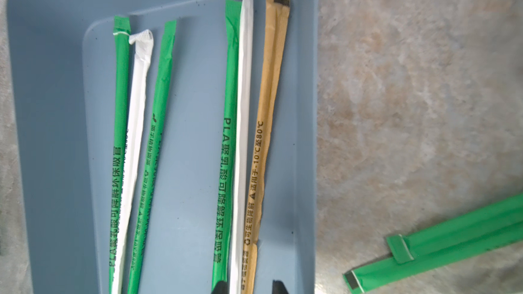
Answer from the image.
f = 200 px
Quick sanity check: is the green straw at [165, 62] closer than 0.29 m to the end effector tips? (yes/no)
Yes
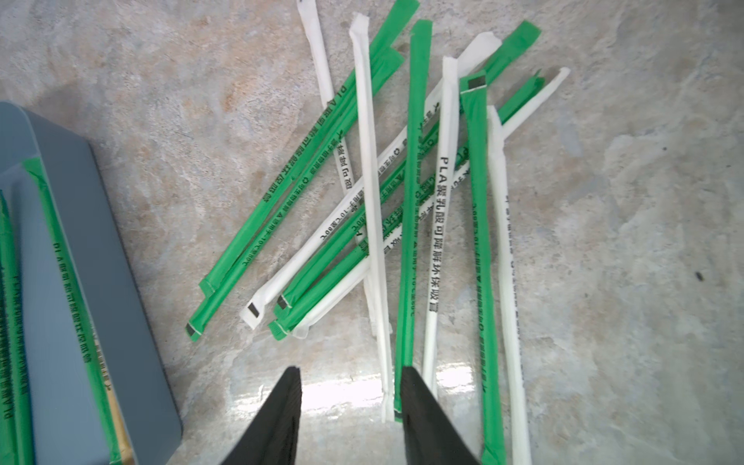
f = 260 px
Quick sanity check: is the green straw at [97, 378] closer than 0.5 m to the end effector tips? (yes/no)
Yes
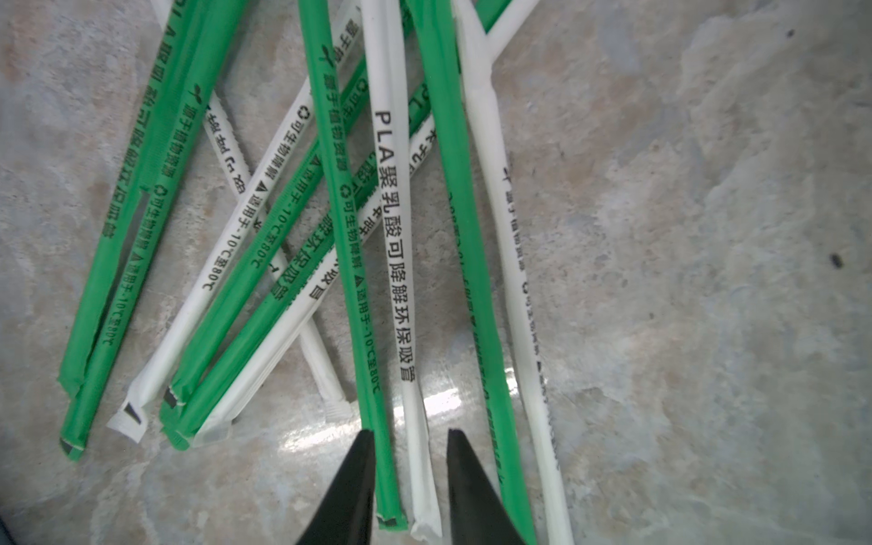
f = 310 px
Quick sanity check: is the green straw at [443, 89] closer than 0.05 m to the end effector tips? (yes/no)
No
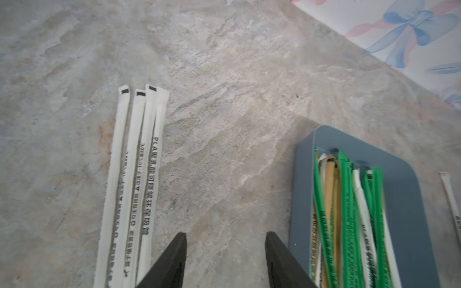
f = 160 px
Quick sanity check: is the white straw at [124, 90] closer than 0.5 m to the end effector tips? (yes/no)
Yes
